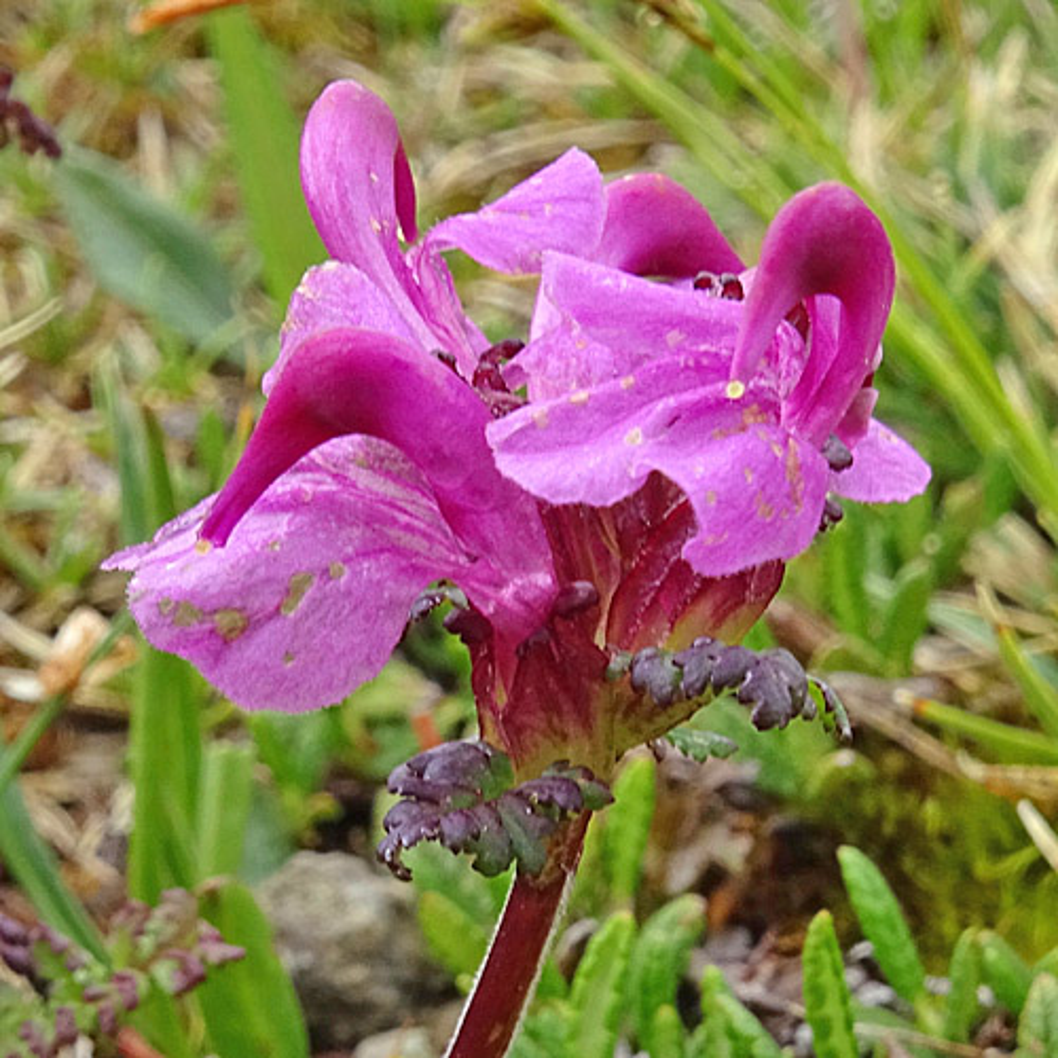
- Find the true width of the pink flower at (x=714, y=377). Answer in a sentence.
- From the image, the width of the pink flower at (x=714, y=377) is estimated at 1.6 cm.
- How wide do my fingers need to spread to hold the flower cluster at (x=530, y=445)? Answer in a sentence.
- The span of the flower cluster at (x=530, y=445) from edge to edge is 3.6 cm.
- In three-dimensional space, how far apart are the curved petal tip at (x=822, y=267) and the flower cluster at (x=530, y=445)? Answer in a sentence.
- Taking depth into account, the curved petal tip at (x=822, y=267) and the flower cluster at (x=530, y=445) are 1.5 cm apart.
